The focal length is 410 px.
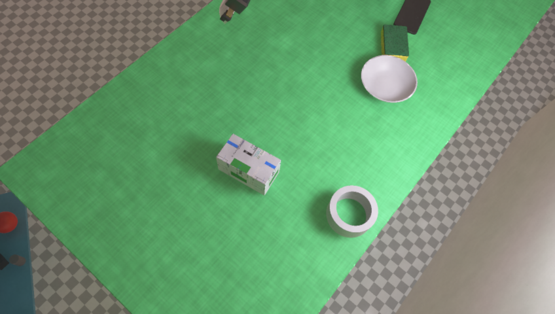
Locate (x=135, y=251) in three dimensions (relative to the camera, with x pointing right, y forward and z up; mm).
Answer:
(-296, 859, -197)

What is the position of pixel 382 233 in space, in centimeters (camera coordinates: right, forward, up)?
(40.2, 158.2, -29.4)

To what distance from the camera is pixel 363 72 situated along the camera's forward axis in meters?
1.043

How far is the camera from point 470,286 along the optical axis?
1008 mm

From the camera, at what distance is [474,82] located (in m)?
1.085

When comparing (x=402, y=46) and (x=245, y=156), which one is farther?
(x=402, y=46)

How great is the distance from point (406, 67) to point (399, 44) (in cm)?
7.3

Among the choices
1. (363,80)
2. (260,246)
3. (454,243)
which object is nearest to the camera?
(260,246)

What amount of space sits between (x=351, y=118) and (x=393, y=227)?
73.2cm

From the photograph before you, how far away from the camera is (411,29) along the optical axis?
1.138 metres

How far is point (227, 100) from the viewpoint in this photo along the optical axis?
1021mm

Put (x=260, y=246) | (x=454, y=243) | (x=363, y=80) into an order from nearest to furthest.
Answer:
1. (x=260, y=246)
2. (x=363, y=80)
3. (x=454, y=243)

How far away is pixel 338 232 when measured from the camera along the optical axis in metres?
0.891

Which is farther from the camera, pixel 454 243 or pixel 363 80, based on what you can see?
pixel 454 243

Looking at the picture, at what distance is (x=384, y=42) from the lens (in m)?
1.086

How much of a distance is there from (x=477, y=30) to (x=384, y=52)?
30.4cm

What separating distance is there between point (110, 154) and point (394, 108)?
691 millimetres

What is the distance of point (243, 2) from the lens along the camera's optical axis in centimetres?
81.8

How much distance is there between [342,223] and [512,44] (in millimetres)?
741

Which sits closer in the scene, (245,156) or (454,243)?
(245,156)

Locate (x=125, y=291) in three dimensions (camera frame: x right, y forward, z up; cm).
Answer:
(-30.3, 82.6, -26.9)

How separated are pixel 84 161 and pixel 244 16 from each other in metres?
0.563

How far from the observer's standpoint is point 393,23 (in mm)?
1146
